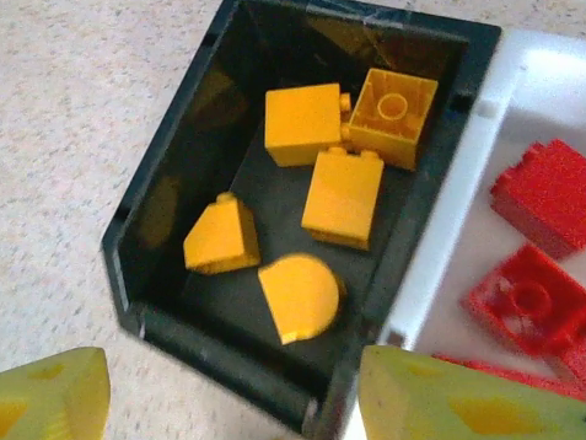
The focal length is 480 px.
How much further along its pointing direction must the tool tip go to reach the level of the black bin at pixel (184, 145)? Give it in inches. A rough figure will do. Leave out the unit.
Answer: 6
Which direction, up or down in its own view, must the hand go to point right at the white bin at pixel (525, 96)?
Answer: up
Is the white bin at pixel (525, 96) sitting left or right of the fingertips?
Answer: right
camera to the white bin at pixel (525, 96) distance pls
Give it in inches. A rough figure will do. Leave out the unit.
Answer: 8
